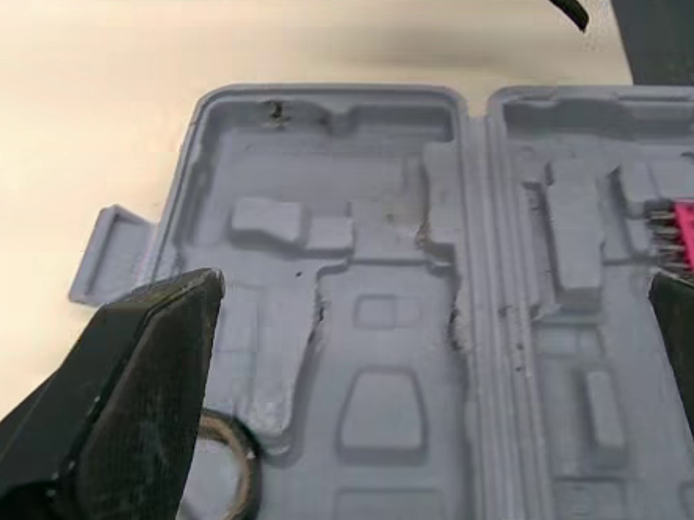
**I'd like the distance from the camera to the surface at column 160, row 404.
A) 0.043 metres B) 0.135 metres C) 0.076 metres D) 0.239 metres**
C) 0.076 metres

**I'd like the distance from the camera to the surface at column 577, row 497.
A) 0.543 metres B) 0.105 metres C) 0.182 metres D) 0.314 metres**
C) 0.182 metres

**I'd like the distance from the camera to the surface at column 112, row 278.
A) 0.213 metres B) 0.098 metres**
A) 0.213 metres

